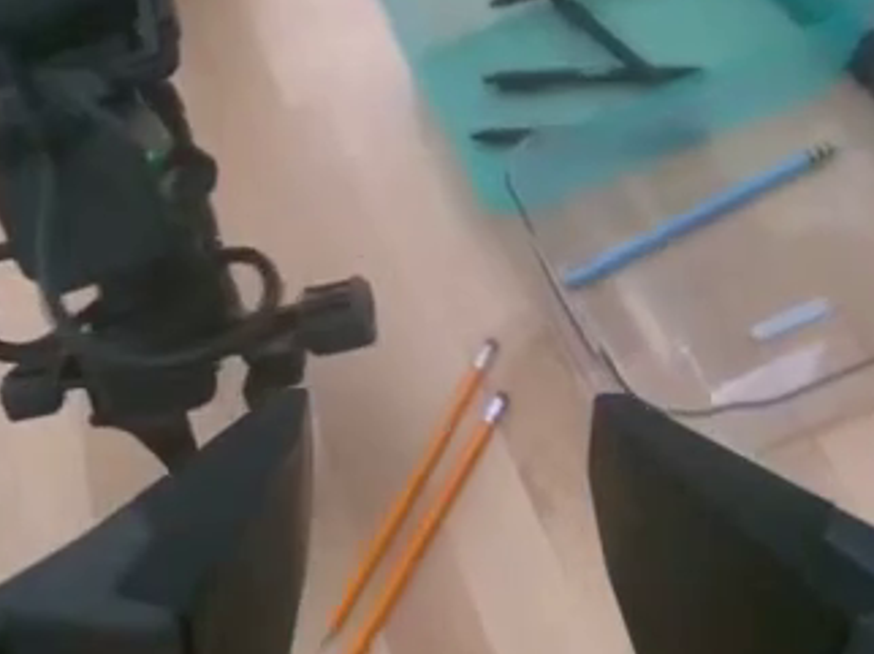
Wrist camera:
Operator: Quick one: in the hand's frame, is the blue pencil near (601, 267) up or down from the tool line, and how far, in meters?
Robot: The gripper's vertical error to the blue pencil near (601, 267), expressed in its own frame, is 0.098 m down.
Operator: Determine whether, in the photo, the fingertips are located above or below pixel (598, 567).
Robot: In the photo, the fingertips are above pixel (598, 567).
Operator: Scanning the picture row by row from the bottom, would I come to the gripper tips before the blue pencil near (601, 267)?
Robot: Yes.
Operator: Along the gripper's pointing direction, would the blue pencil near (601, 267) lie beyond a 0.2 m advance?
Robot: Yes.
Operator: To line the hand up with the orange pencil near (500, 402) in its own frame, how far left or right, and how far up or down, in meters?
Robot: Go 0.065 m to the right and 0.157 m down.
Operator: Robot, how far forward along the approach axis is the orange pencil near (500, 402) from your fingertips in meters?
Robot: That'd be 0.334 m.
